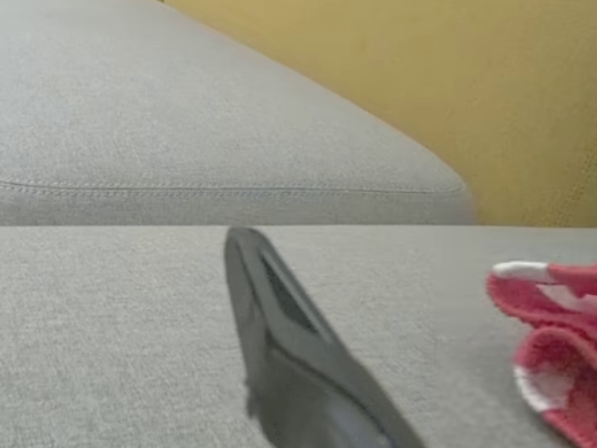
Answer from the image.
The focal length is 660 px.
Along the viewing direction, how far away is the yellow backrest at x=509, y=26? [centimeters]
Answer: 78.1 cm.
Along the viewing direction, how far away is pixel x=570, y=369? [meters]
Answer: 0.308 m.
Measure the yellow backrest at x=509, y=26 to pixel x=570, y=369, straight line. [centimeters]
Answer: 55.6 cm.
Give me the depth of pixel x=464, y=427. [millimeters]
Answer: 274 mm.
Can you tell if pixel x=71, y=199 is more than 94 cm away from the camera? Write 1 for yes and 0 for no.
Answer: 0
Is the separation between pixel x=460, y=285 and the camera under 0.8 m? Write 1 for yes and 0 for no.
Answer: 1
